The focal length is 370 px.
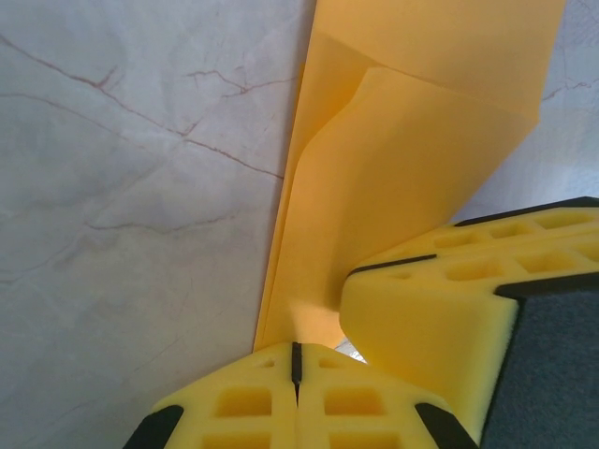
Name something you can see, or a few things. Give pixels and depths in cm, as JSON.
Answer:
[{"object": "paper", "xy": [413, 159], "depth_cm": 9.6}]

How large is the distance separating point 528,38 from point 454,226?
66mm

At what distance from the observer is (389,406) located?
63 mm

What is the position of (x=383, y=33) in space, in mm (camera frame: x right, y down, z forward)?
(20, -43, 82)

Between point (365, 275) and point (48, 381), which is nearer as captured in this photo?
point (48, 381)

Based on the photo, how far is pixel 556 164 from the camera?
0.153 metres

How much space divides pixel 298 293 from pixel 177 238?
1.29 inches

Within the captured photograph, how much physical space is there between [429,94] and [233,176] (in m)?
0.057

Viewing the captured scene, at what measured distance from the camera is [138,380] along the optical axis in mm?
72

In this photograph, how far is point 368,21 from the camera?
3.09 inches

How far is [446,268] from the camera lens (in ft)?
0.259

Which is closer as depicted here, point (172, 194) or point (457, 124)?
point (172, 194)

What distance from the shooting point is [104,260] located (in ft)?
0.204

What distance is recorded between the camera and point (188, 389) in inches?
2.67

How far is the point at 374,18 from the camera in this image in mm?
79

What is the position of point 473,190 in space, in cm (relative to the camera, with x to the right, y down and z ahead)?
(5.8, -1.2, 11.9)

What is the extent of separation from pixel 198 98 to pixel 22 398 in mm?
59
